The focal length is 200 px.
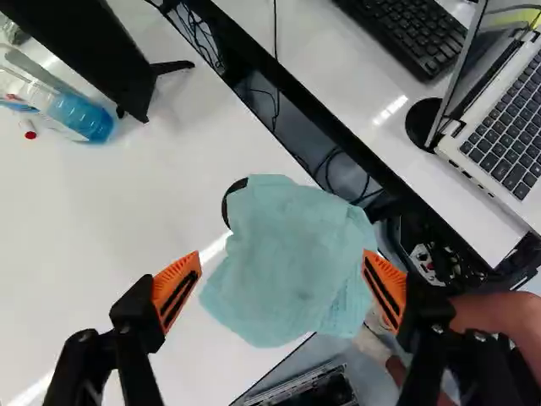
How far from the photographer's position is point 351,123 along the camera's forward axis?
11.90 inches

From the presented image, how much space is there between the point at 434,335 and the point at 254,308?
7.80 inches

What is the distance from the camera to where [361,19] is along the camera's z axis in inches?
12.92

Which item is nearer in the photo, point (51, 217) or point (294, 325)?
point (294, 325)

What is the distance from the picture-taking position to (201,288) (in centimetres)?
28.5

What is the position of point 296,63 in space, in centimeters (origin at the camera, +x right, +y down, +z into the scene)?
(2.9, -23.9, 32.5)

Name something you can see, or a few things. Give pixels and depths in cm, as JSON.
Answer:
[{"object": "towel", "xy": [296, 254], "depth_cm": 23.9}, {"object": "keyboard", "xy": [407, 35], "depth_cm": 29.1}]

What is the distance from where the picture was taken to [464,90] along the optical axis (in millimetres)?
226

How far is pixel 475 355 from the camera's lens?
0.091 m

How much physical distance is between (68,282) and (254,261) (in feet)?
0.979

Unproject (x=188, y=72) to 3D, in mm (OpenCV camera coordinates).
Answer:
(-154, -239, 344)

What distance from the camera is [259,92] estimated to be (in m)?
1.131

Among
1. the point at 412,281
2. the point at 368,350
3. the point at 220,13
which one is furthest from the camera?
the point at 368,350

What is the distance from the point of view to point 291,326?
0.243 meters

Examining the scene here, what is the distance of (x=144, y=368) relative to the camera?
8.7 centimetres

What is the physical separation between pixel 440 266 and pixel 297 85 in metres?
0.931

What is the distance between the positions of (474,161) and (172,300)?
0.375 m

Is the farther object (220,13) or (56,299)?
(220,13)
